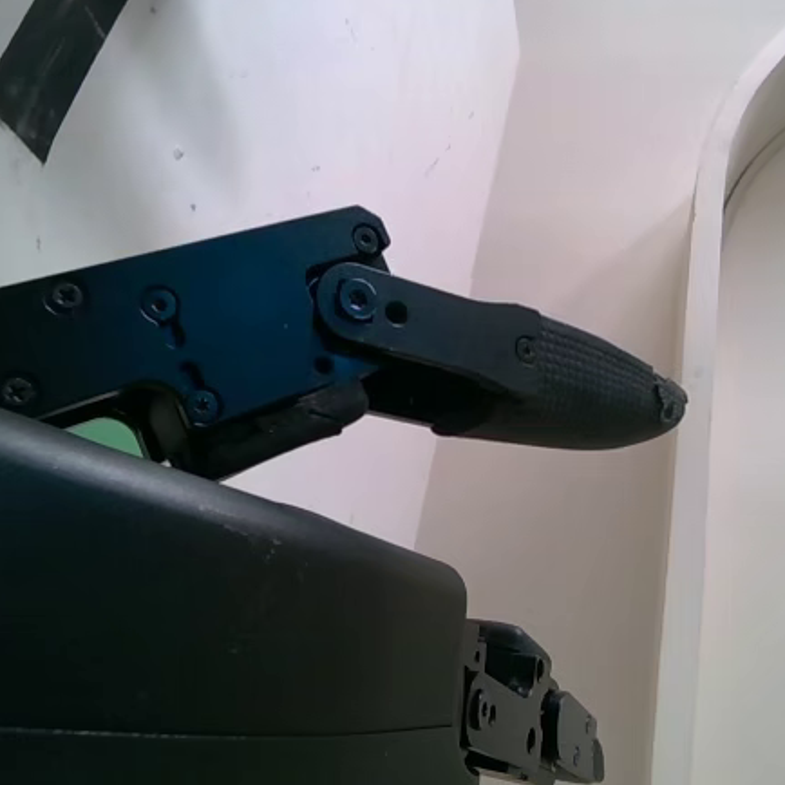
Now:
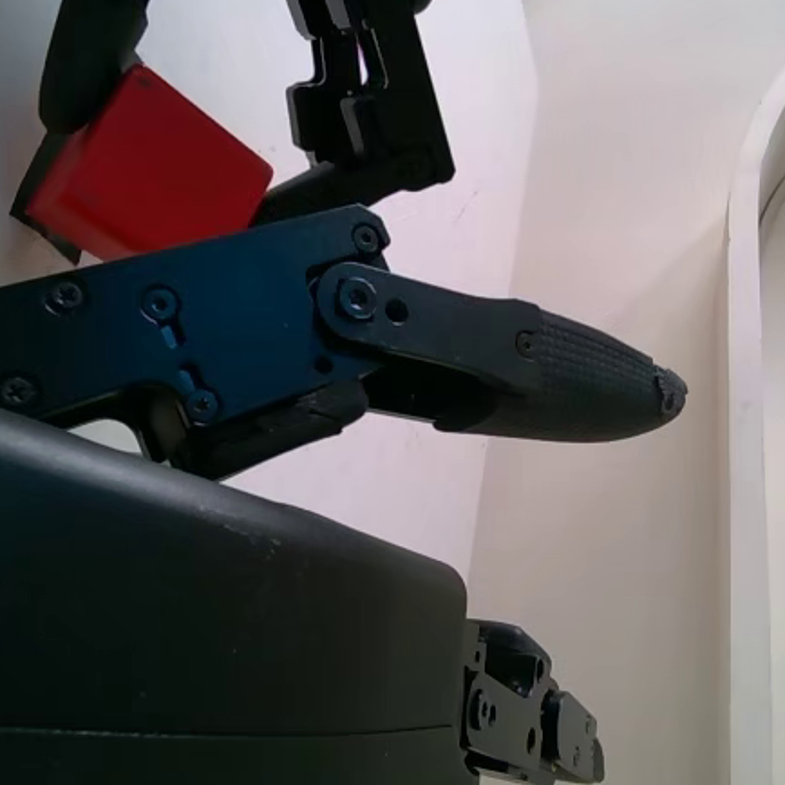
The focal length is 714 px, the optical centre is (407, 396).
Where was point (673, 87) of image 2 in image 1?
[654, 64]
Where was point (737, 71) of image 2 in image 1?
[717, 52]
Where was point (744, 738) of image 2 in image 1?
[669, 696]
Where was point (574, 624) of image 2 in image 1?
[517, 584]
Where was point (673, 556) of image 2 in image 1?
[618, 522]
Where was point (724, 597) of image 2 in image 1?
[662, 563]
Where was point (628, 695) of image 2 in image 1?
[564, 653]
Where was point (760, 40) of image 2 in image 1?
[742, 23]
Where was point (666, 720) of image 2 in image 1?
[598, 679]
